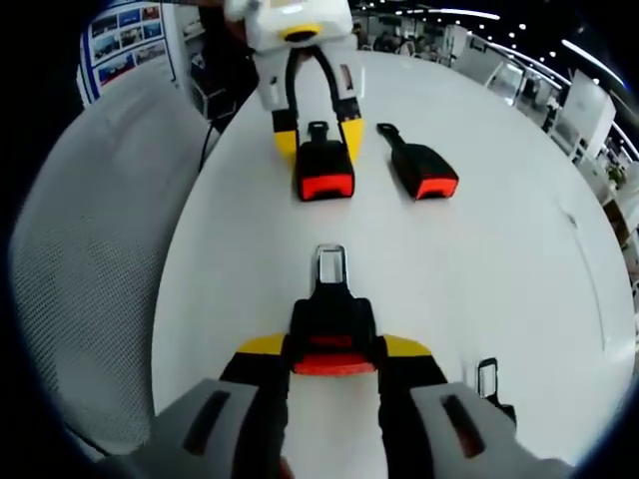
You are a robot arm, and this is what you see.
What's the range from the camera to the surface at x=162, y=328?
4.9 inches
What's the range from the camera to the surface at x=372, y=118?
11.1 inches
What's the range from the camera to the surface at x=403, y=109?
12.3 inches
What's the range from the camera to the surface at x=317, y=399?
4.1 inches
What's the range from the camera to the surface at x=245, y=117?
12.1 inches
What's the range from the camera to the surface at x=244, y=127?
11.1 inches
